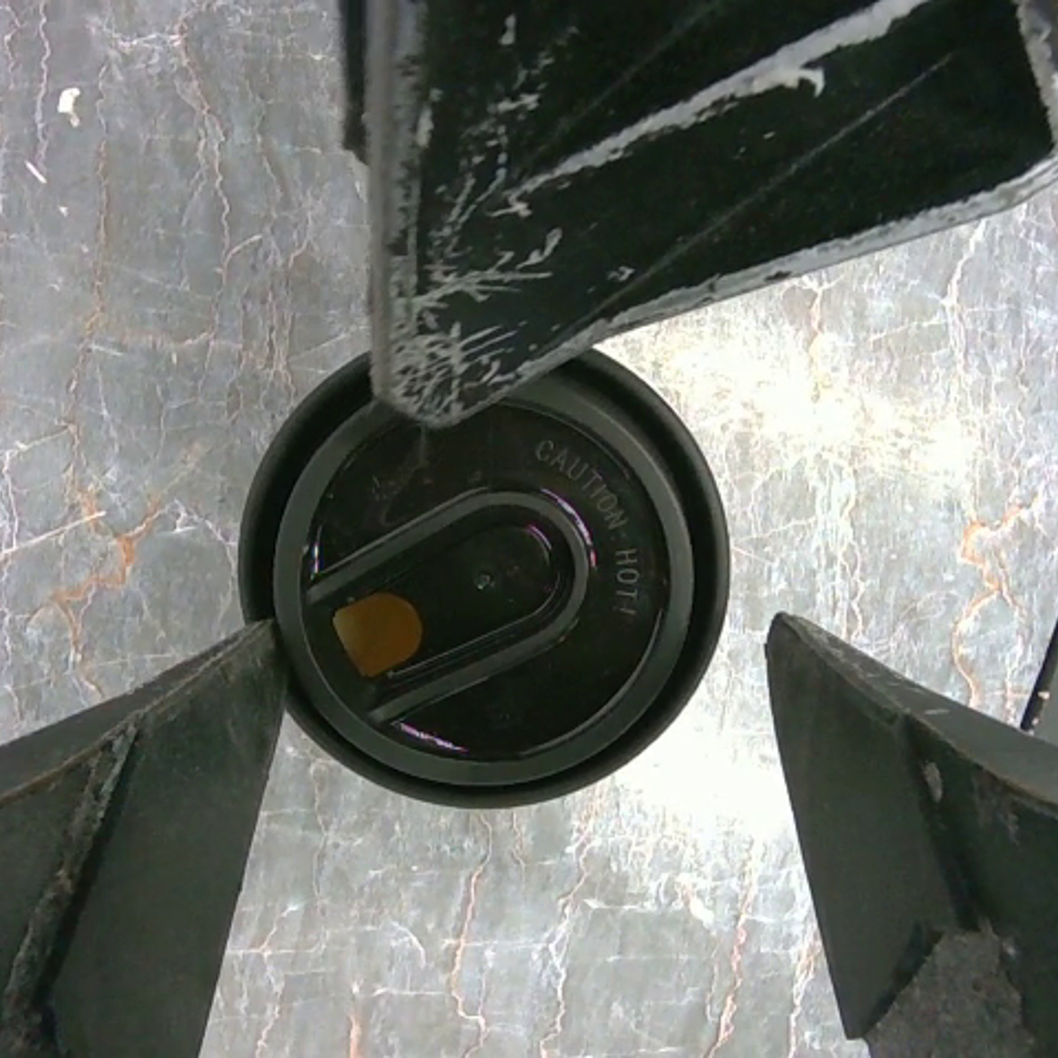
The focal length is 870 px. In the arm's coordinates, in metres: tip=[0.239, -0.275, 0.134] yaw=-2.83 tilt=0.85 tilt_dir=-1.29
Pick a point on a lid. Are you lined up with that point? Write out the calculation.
Lid: at (490, 594)
Spot straight below the gripper: (525, 640)
Offset right in the picture ~ -0.006 m
Offset up in the picture ~ 0.008 m
Picture right, in the arm's axes = (cos(yaw), sin(yaw)) = (cos(-2.83), sin(-2.83)) = (-0.952, -0.307)
Picture up, in the arm's axes = (-sin(yaw), cos(yaw)) = (0.307, -0.952)
Move = offset right * picture right + offset up * picture up = -0.006 * (-0.952, -0.307) + 0.008 * (0.307, -0.952) = (0.008, -0.006) m
Goal = tip + move = (0.239, -0.275) + (0.008, -0.006) = (0.247, -0.281) m
Length of the move = sqrt(0.008**2 + (-0.006)**2) = 0.010 m
Lined up (within 0.02 m)? 0.010 < 0.02, so yes
